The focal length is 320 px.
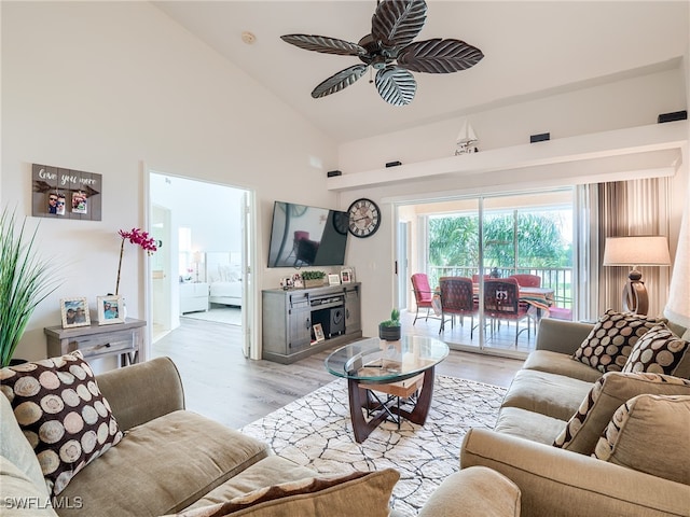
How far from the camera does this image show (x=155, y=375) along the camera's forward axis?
5.77 ft

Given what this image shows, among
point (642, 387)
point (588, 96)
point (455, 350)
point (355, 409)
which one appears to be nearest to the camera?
point (642, 387)

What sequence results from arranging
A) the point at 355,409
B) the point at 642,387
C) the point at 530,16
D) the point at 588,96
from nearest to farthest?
the point at 642,387, the point at 355,409, the point at 530,16, the point at 588,96

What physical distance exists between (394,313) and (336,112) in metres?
3.00

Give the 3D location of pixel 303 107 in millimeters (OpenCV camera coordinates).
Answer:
(-577, -2104, 4496)

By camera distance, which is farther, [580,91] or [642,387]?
[580,91]

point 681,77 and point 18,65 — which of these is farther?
point 681,77

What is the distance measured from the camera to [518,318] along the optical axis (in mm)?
4219

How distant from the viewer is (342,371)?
2289mm

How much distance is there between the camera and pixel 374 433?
94.0 inches

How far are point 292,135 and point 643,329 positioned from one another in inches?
168

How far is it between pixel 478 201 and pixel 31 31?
472 centimetres

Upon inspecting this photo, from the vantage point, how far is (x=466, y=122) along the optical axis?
3994mm

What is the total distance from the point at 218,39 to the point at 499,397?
457 centimetres

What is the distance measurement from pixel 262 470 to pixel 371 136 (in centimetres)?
466

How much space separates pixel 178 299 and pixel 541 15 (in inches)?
253

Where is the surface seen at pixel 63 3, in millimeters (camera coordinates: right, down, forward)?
(-2212, -2000, 2539)

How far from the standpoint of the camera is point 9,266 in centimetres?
203

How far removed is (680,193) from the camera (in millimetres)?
3131

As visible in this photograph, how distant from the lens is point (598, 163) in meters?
3.58

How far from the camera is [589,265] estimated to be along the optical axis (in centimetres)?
372

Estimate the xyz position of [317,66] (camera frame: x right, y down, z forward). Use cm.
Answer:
(-31, -218, 367)

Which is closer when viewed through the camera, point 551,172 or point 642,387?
point 642,387
